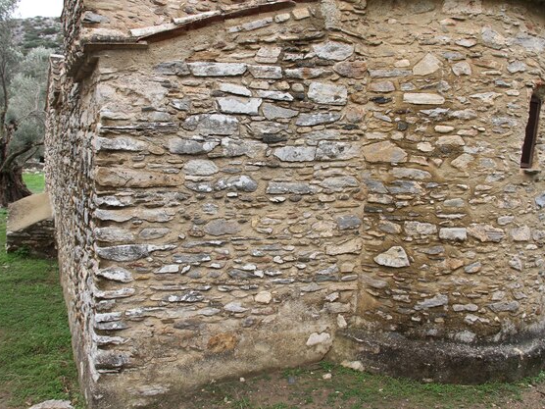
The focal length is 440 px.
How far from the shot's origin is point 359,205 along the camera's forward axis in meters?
4.45

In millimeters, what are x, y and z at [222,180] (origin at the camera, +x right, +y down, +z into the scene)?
(-454, -212, 3958)

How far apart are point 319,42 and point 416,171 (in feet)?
4.98

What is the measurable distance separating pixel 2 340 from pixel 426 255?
16.9ft

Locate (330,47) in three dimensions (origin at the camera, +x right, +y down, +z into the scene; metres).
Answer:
(0.55, -1.47, 4.15)

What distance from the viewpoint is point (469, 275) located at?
4296mm

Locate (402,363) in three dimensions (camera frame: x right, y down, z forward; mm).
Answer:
(1261, 1543, 4310)

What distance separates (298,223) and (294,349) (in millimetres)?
1284

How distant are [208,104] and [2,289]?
5.68 meters

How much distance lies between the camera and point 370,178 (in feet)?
14.4

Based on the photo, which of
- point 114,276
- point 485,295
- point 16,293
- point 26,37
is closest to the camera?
point 114,276

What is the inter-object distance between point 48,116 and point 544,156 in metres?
10.6

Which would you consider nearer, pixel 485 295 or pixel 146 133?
pixel 146 133

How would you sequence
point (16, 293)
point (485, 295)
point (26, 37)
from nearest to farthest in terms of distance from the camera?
point (485, 295) → point (16, 293) → point (26, 37)

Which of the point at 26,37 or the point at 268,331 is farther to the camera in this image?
the point at 26,37

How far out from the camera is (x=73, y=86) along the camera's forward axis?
506cm

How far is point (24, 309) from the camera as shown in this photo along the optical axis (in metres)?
6.40

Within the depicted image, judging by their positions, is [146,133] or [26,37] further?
[26,37]

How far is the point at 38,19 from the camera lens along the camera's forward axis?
166 ft

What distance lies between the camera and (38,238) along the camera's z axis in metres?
9.29

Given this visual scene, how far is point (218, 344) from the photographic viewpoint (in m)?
4.09

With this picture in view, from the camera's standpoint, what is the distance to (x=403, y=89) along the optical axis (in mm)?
4231

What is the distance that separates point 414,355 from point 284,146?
2366mm
